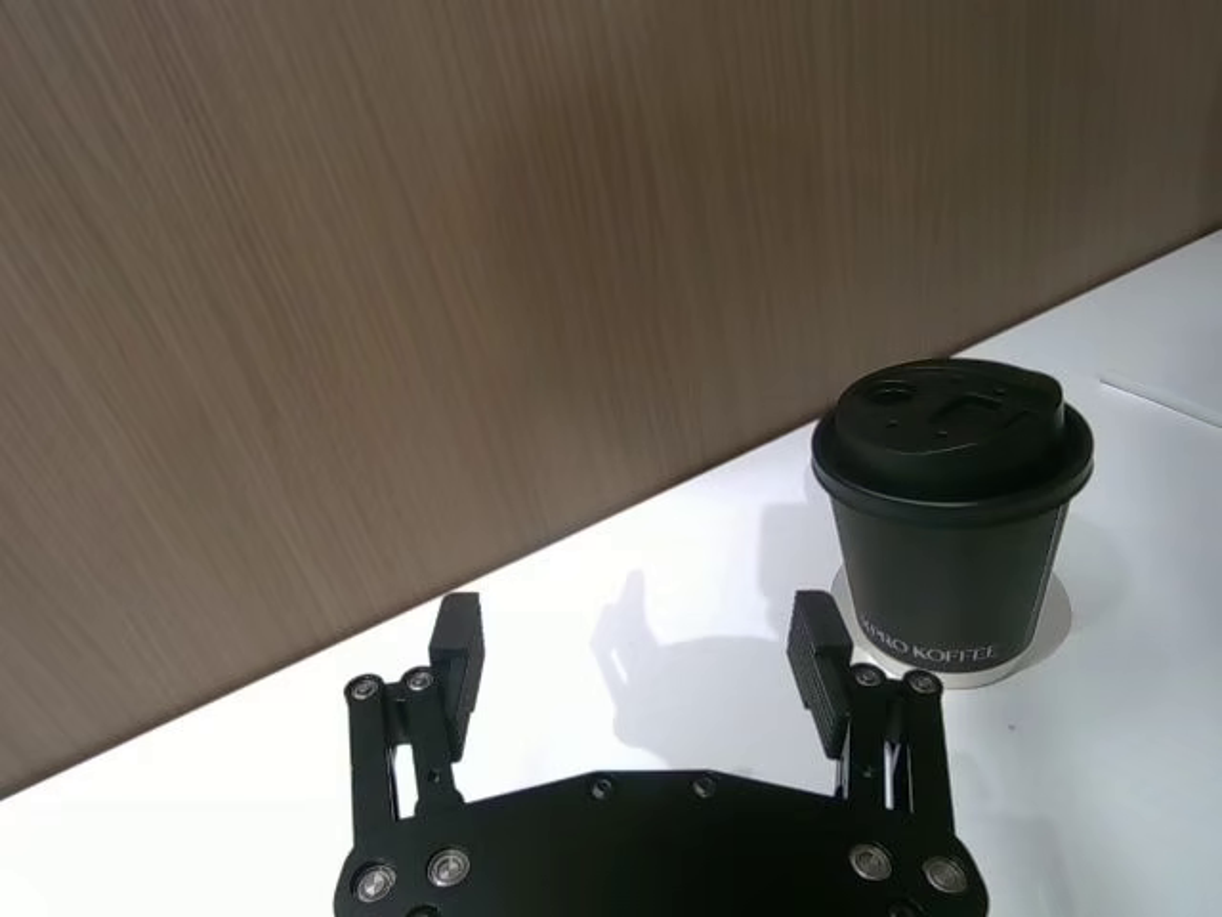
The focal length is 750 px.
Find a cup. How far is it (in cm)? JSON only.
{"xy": [949, 516], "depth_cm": 22.4}
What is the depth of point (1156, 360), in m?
0.449
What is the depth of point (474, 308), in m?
0.352
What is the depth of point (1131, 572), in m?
0.313
